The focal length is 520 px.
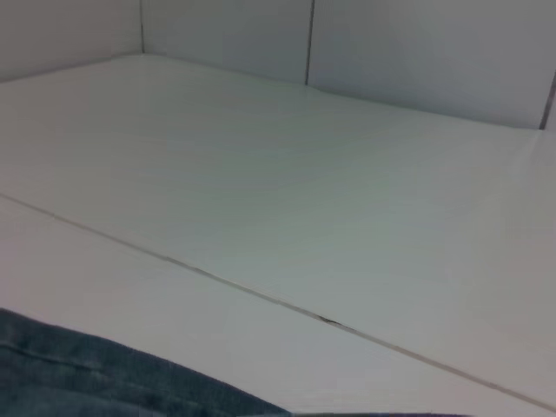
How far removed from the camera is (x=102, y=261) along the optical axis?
41.7 centimetres

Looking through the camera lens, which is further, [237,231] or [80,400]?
[237,231]

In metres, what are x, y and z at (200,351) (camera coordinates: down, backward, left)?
(0.089, -0.333, 0.052)

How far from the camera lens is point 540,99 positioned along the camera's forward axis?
0.769 meters

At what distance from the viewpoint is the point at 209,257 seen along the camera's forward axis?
1.416ft

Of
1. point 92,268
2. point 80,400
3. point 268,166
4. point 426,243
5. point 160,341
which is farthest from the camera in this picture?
point 268,166

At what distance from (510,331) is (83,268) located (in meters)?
0.316

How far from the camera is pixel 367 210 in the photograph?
528mm

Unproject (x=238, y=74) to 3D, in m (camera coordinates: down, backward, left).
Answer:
(-0.258, -1.004, 0.086)

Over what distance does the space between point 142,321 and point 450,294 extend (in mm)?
229

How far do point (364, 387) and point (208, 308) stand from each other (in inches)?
4.78

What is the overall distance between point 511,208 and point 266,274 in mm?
292

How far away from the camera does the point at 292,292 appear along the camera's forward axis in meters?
0.395

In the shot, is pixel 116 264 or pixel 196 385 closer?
pixel 196 385

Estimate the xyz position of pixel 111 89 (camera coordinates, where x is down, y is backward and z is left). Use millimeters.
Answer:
(-196, -859, 278)

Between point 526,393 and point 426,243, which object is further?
point 426,243

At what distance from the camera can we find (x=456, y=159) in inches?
26.41

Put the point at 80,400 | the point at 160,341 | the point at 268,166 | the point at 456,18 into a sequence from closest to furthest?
the point at 80,400 < the point at 160,341 < the point at 268,166 < the point at 456,18

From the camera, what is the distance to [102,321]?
0.352m

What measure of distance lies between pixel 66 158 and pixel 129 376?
1.197 ft

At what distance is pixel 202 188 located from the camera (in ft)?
1.799

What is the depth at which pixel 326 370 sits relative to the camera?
0.325m

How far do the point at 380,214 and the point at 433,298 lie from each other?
13.9cm
